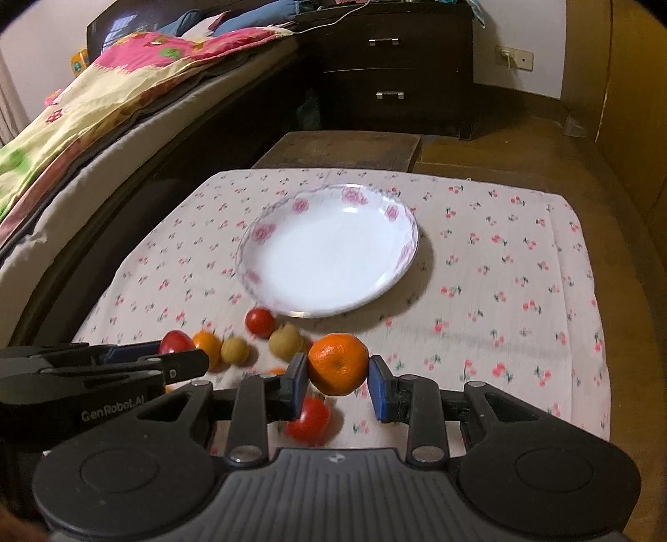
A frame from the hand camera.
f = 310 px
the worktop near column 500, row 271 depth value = 28.0 cm.
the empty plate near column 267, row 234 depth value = 34.8 cm.
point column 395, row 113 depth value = 94.5 cm.
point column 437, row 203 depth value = 35.5 cm.
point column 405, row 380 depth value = 10.2 cm.
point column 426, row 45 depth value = 70.6 cm.
